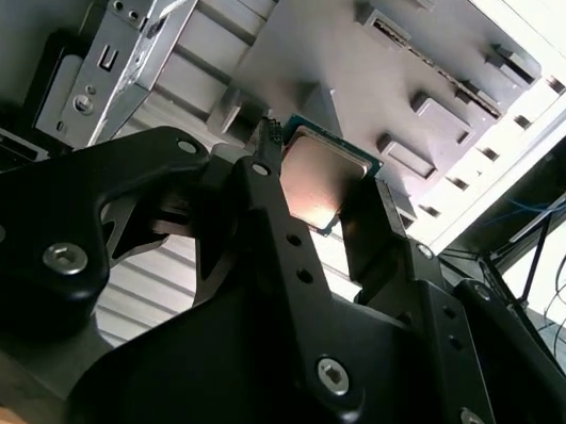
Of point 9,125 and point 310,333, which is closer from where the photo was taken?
point 310,333

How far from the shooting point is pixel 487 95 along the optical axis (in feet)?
1.18

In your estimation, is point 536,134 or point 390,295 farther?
point 536,134

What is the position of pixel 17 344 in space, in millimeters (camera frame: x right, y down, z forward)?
(-41, 20, 65)

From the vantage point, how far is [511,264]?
138.2cm

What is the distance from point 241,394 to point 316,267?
3.0 cm

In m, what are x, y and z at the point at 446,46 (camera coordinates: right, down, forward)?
(0.134, -0.136, 0.338)

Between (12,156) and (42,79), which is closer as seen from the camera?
(42,79)

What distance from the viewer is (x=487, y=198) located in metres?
0.43

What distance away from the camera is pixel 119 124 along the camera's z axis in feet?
0.96

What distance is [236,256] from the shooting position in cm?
9.8

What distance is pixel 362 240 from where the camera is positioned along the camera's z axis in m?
0.14

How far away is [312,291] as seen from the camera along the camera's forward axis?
3.15 inches

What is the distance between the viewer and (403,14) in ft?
1.06

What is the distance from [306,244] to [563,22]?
14.49 inches

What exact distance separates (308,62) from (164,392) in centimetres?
32.5
